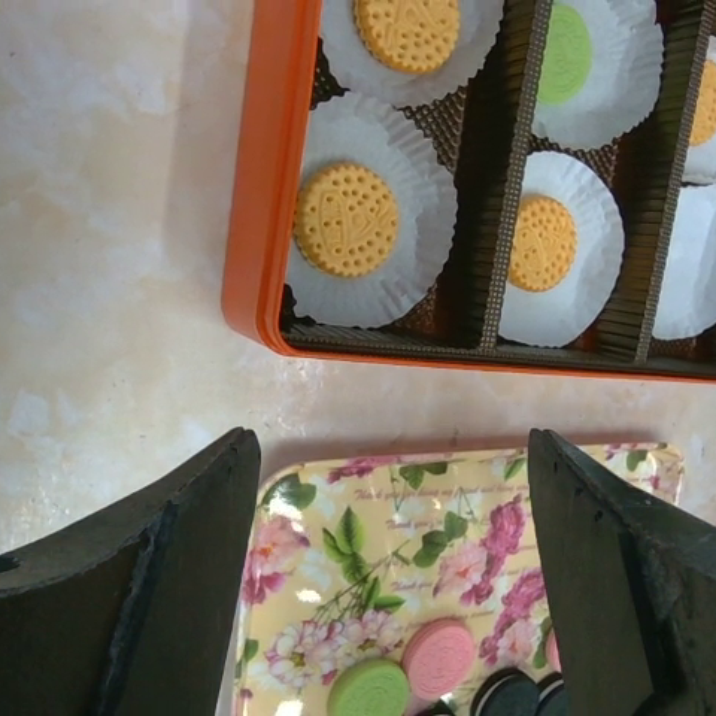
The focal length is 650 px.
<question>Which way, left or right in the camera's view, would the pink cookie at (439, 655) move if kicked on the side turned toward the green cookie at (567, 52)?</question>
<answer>left</answer>
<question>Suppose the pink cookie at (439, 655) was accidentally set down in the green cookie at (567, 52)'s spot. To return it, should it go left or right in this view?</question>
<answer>left</answer>
